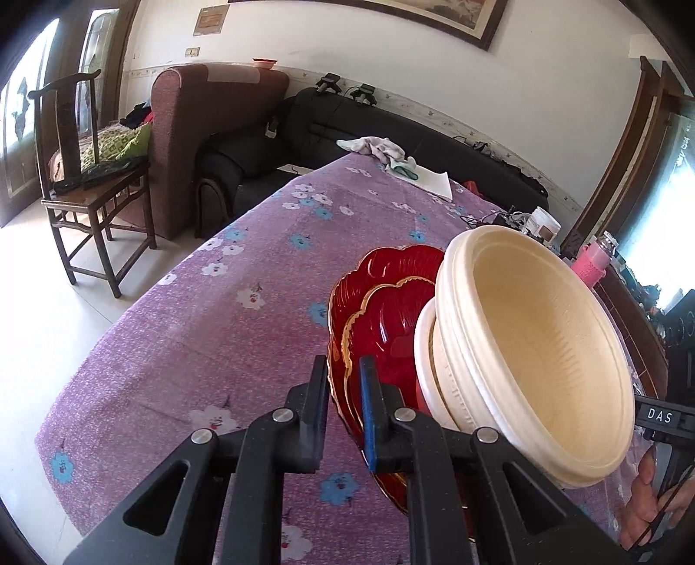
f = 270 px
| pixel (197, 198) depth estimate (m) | 1.179 |
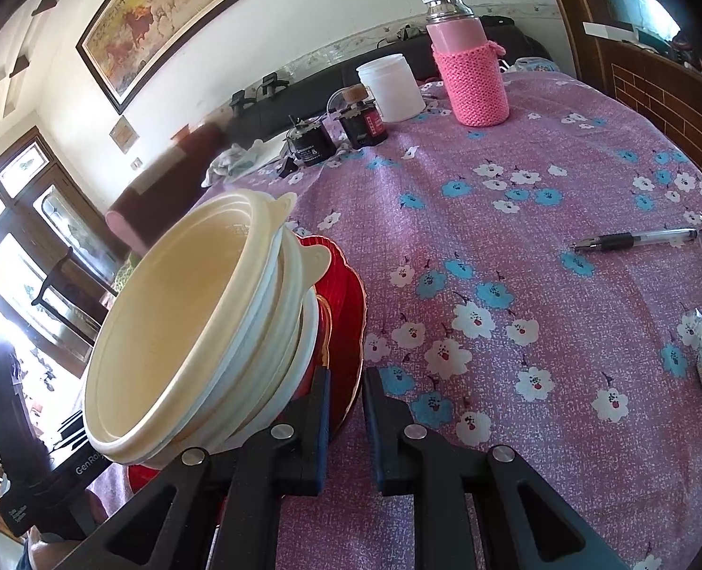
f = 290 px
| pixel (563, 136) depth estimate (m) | 0.225 |
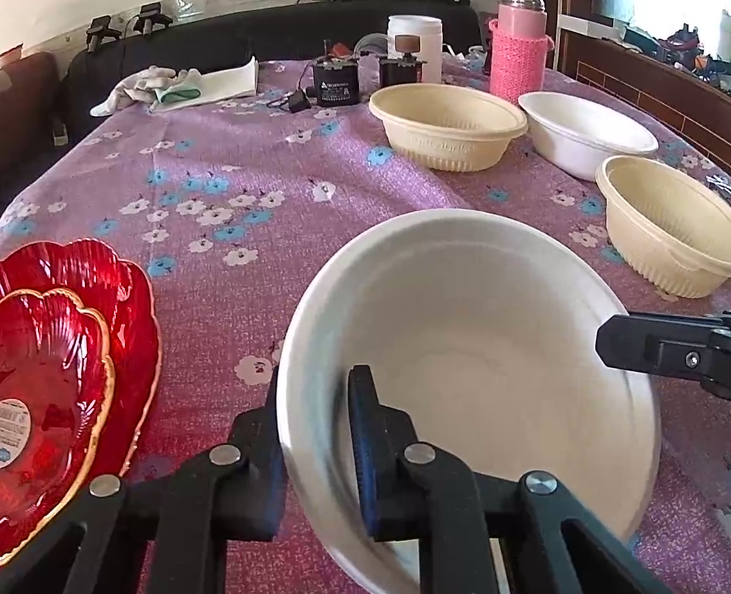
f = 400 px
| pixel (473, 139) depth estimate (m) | 0.278 |
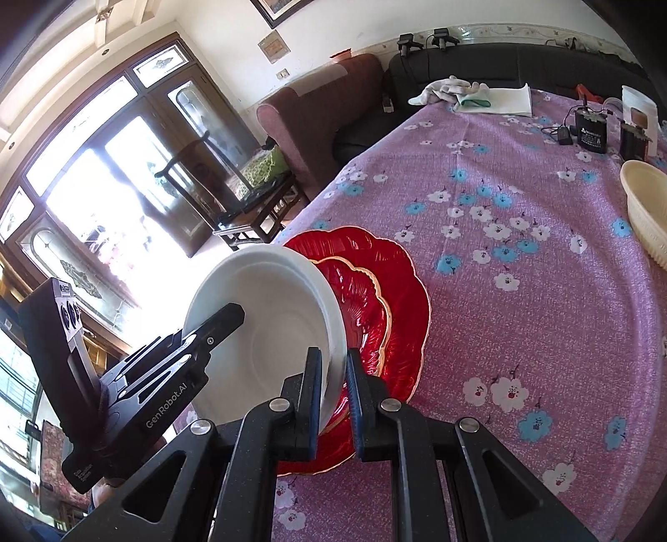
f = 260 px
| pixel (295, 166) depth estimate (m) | 1.313 |
